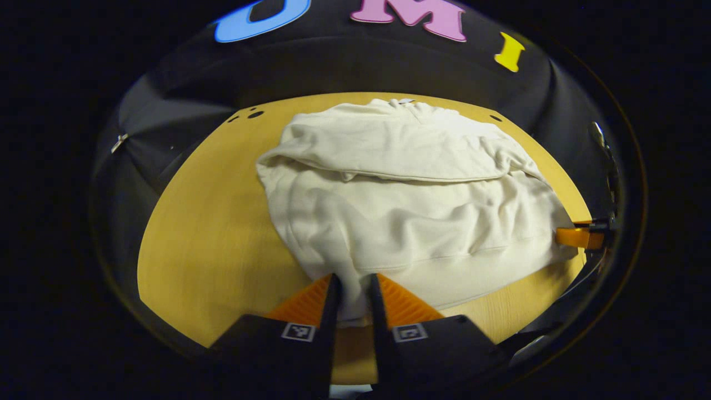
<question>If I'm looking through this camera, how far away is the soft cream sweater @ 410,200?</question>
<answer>19 cm</answer>
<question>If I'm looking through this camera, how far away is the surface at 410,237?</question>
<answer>15 cm</answer>
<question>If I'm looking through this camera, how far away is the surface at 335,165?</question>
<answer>20 cm</answer>
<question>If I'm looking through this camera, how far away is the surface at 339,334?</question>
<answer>11 cm</answer>
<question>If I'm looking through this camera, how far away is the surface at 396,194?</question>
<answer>19 cm</answer>
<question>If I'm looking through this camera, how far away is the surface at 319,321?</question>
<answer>7 cm</answer>
